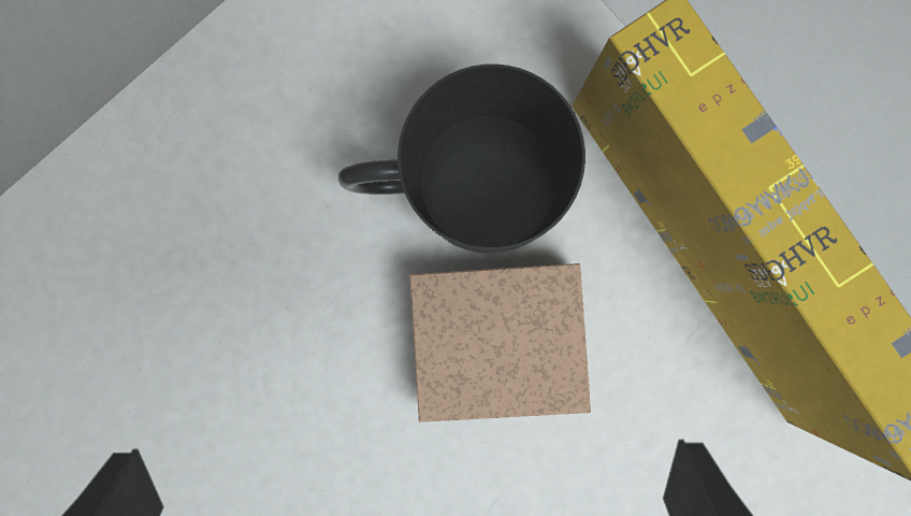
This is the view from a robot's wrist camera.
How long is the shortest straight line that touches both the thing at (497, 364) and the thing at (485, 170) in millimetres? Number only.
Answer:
8
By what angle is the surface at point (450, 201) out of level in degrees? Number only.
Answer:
0
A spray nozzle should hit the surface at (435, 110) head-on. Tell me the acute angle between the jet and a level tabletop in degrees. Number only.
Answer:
1
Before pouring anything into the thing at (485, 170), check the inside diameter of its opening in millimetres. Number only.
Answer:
83
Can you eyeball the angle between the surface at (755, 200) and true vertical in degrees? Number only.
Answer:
90
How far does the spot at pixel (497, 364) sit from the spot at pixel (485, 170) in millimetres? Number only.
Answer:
112
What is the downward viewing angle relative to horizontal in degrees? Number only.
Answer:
87
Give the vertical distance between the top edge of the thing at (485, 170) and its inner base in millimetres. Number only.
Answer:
70
